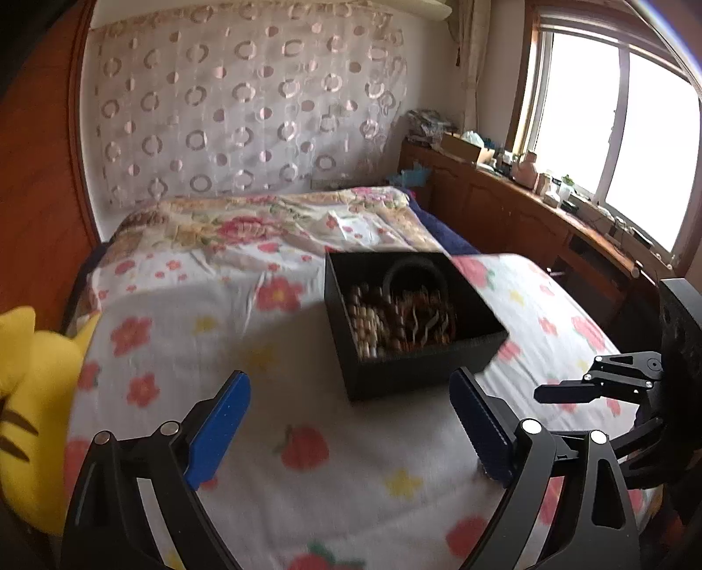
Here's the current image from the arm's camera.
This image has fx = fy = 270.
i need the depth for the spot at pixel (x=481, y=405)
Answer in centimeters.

The spot at pixel (x=481, y=405) sits about 8.3cm away.

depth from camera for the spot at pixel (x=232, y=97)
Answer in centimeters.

Somewhere near 129.0cm.

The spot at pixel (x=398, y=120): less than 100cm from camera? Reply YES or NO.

NO

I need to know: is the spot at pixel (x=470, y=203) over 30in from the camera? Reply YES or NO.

YES

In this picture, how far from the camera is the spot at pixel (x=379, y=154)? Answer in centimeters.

I'd estimate 196.4cm.

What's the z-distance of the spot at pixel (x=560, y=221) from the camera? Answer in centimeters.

Around 101.0cm.

